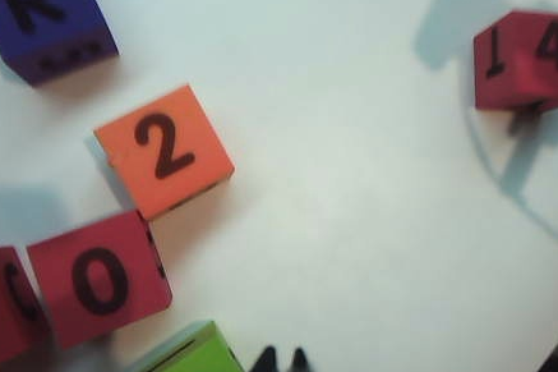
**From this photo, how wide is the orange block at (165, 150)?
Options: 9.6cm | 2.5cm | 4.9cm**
4.9cm

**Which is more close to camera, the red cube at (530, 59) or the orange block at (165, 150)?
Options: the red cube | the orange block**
the orange block

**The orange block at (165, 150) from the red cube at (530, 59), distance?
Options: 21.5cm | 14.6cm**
21.5cm

